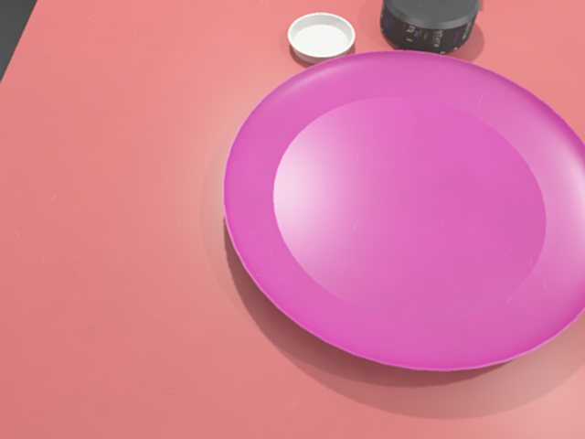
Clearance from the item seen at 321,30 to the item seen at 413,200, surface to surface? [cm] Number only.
1.8
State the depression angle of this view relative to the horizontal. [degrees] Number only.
59
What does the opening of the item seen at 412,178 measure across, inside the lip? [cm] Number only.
26.6
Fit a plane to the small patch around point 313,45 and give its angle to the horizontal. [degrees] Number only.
0
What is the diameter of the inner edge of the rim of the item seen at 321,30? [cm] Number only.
5.7
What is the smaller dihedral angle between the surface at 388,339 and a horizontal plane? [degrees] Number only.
23
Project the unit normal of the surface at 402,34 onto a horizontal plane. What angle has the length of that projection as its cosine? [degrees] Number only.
0
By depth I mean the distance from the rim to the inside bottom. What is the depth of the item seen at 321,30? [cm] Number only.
0.9
